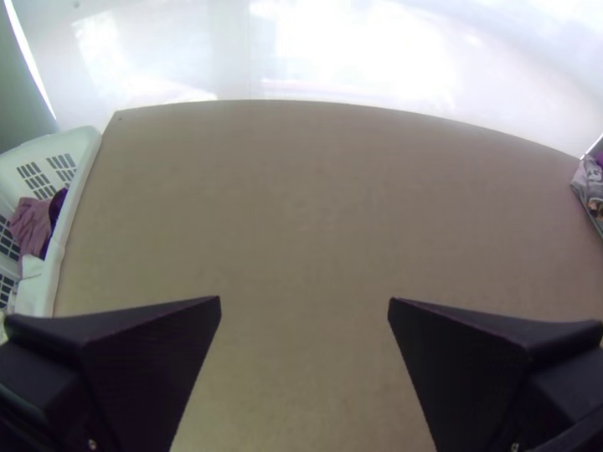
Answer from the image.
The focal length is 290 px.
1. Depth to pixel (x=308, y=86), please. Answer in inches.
Pixel (x=308, y=86) lies at roughly 24.7 in from the camera.
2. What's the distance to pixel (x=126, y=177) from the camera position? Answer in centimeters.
From the lens, pixel (x=126, y=177) is about 34.4 cm away.
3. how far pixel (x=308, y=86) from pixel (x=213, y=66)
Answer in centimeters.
The direct distance between pixel (x=308, y=86) and pixel (x=213, y=66) works out to 22.9 cm.
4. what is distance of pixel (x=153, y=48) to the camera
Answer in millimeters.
Pixel (x=153, y=48) has a depth from the camera of 500 mm.
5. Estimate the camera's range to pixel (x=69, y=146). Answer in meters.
The range from the camera to pixel (x=69, y=146) is 0.388 m.
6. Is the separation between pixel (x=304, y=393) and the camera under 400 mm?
Yes
